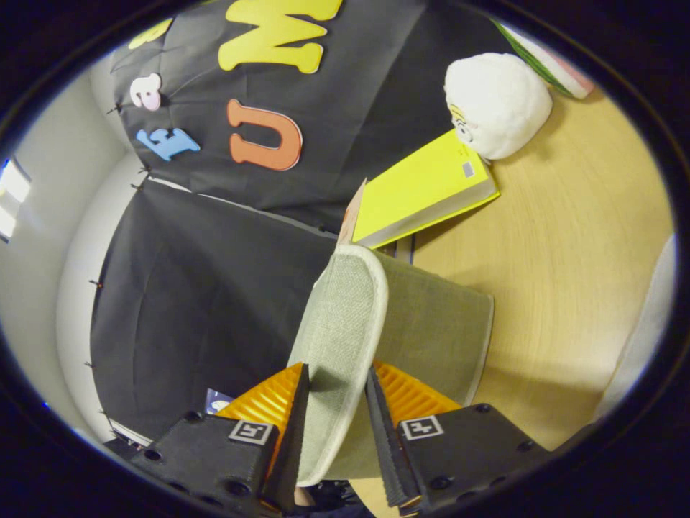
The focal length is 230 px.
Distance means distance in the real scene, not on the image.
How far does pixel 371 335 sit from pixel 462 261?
0.241 meters

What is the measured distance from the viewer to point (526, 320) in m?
0.158

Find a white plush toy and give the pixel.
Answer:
(497, 104)

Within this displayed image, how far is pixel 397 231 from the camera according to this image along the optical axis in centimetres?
37.2

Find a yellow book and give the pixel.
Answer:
(422,191)

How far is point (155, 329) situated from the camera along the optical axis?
2.515 ft

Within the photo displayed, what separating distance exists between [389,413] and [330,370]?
0.058 meters

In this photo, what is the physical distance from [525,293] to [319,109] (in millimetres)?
629

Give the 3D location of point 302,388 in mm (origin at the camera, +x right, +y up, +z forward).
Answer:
(-23, -80, 106)

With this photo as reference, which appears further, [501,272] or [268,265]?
[268,265]

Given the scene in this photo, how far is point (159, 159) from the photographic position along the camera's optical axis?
2.503ft

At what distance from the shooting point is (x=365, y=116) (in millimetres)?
479

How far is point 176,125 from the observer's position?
56.2cm

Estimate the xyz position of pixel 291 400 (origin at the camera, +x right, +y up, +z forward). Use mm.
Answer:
(-25, -77, 88)

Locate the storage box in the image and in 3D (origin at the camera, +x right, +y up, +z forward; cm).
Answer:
[436,331], at (7.0, -6.2, 15.8)

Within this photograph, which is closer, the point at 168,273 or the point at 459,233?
the point at 459,233

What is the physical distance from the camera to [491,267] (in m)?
0.238

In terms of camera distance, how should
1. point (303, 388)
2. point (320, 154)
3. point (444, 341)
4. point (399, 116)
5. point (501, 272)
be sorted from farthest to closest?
point (320, 154) > point (399, 116) > point (501, 272) > point (444, 341) > point (303, 388)

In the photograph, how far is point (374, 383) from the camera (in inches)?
4.05

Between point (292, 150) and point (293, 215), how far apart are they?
41.5cm

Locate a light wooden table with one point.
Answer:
(573, 237)
